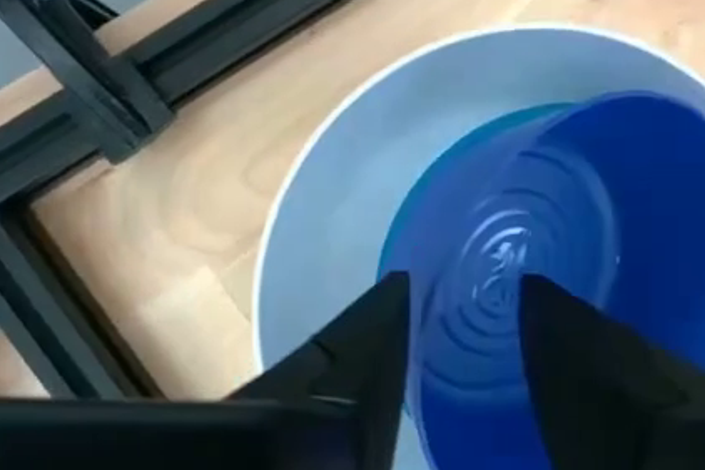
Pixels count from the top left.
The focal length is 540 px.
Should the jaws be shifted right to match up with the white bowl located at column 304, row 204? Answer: no
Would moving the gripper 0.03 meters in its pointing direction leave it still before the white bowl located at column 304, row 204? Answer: yes
